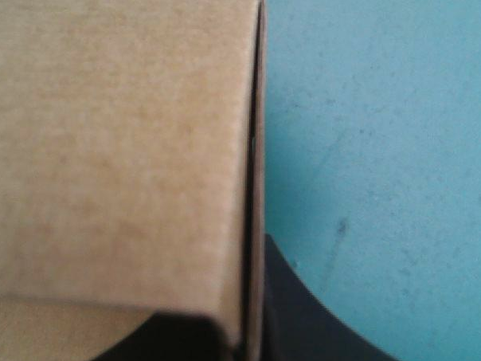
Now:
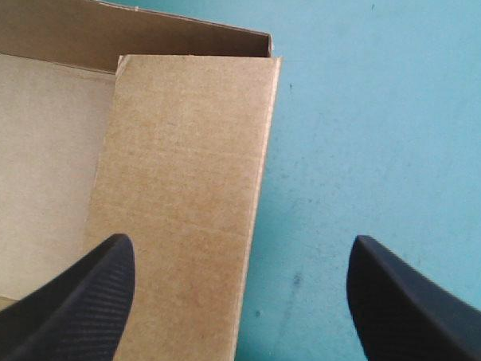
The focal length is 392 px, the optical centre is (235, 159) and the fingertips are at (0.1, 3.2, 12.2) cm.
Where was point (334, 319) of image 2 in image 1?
[387, 275]
